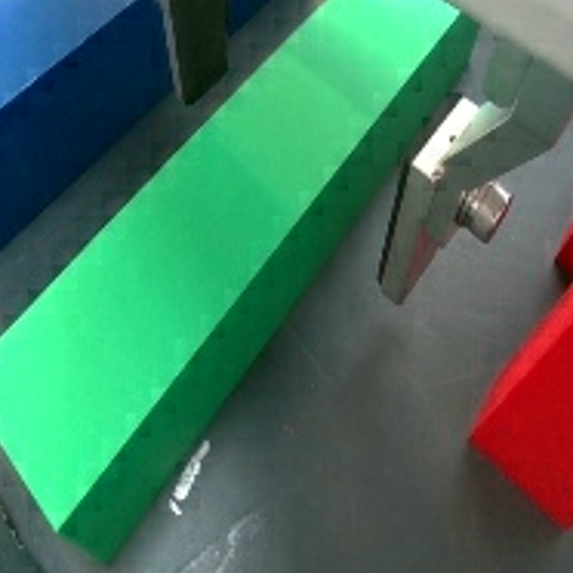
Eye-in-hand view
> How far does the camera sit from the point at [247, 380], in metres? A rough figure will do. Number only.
0.15
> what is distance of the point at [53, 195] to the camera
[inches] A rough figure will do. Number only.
7
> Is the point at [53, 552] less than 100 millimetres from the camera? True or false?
False
